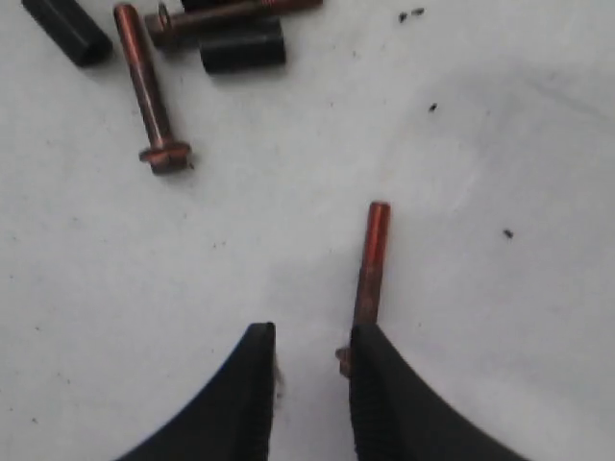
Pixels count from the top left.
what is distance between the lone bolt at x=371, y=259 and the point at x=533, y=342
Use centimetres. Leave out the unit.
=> 8.7
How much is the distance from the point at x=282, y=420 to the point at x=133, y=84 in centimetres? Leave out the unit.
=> 15.1
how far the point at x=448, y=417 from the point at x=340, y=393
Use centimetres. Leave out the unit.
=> 13.5
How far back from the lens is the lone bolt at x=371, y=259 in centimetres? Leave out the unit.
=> 18.2
